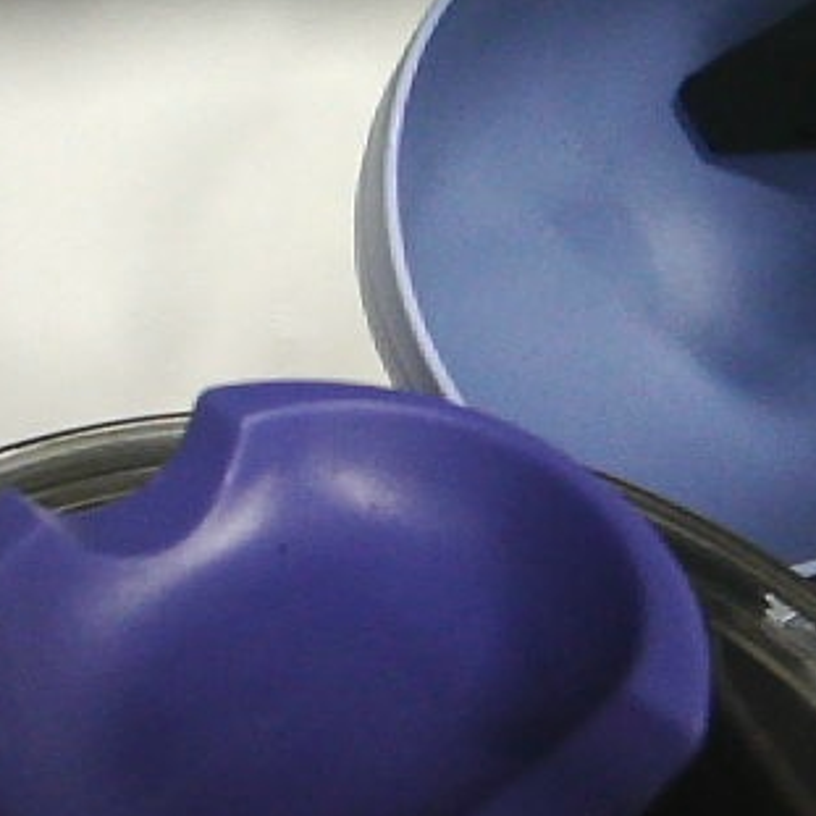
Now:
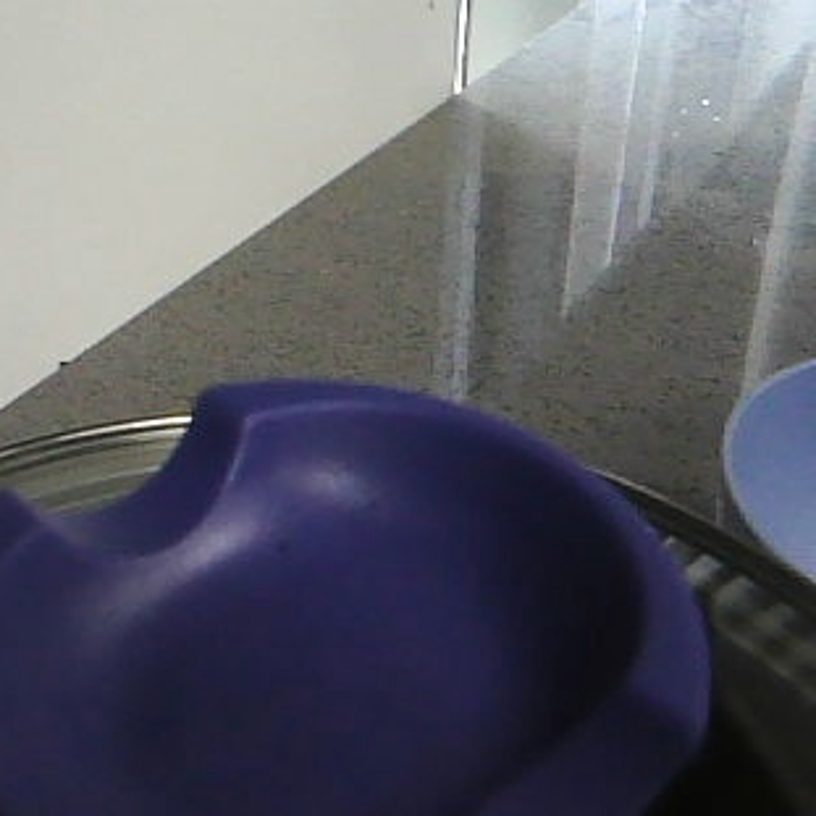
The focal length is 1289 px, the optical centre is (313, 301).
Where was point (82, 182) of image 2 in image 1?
hidden
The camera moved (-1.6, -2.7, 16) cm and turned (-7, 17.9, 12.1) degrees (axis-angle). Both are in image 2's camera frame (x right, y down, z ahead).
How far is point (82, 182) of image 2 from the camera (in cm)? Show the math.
Match in image 1: hidden, so can't triangulate
Estimated depth ≈ 50.6 cm
